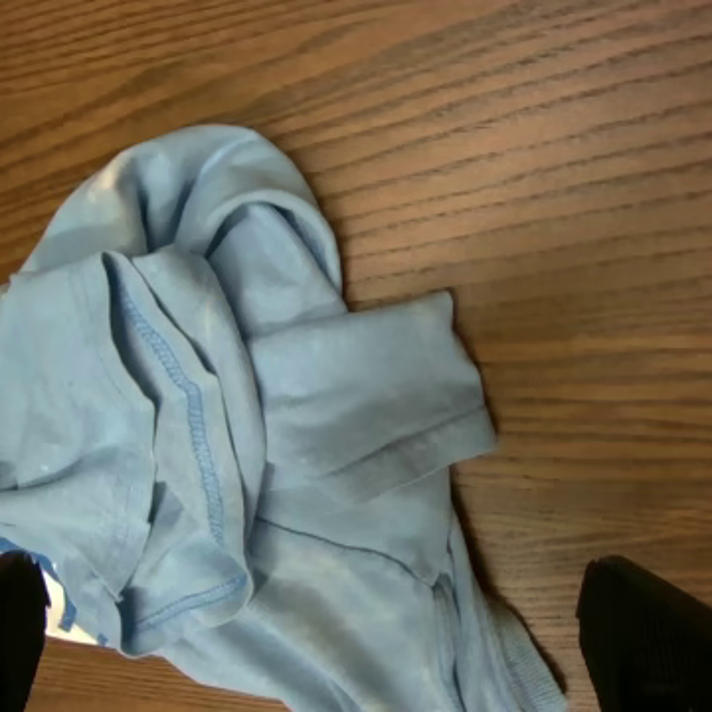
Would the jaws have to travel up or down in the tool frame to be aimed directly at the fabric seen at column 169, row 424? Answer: down
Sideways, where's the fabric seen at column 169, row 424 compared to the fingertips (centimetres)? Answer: left 5cm
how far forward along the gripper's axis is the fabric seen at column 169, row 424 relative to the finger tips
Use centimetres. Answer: 13cm
